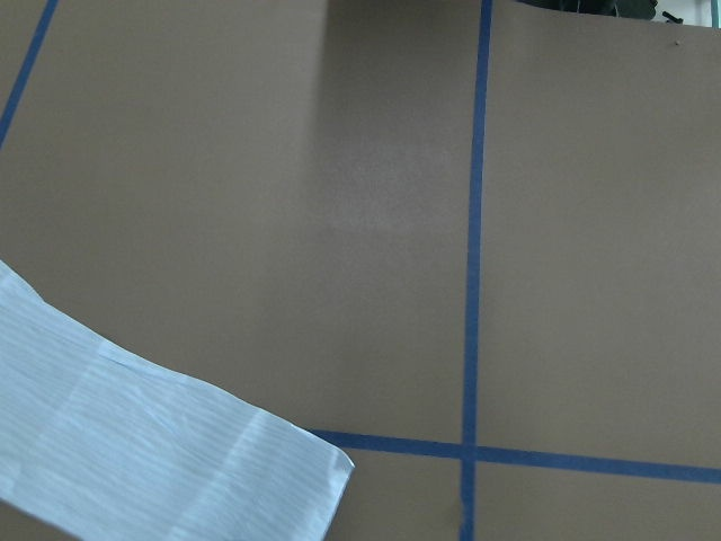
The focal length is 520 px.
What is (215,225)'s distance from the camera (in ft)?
1.348

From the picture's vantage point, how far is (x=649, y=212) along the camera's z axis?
1.380ft

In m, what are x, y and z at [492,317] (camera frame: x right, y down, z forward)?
(0.098, 0.036, 0.390)

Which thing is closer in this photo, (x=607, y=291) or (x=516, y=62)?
(x=607, y=291)

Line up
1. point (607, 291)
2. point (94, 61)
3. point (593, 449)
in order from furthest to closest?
point (94, 61) > point (607, 291) > point (593, 449)

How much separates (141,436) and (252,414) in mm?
77

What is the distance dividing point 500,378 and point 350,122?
0.241 meters

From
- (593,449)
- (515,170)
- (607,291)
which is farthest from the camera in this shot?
(515,170)

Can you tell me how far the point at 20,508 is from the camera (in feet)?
1.121

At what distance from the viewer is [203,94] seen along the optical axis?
45.0 cm

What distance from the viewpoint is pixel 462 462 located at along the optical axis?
1.172ft

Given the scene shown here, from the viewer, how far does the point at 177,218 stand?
41.2 centimetres

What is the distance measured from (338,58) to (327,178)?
12.1cm

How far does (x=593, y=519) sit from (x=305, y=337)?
0.231m

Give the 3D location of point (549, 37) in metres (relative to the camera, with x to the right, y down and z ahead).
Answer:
(0.171, -0.211, 0.476)

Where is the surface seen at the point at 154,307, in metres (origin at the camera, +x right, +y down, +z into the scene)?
(-0.154, 0.029, 0.388)

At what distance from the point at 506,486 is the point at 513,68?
34.7cm

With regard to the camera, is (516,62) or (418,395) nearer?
(418,395)

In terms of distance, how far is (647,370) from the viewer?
0.380 metres

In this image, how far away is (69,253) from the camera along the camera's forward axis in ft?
1.315

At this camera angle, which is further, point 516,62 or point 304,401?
point 516,62

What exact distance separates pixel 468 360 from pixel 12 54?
47.1 cm

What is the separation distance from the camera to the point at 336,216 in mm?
416
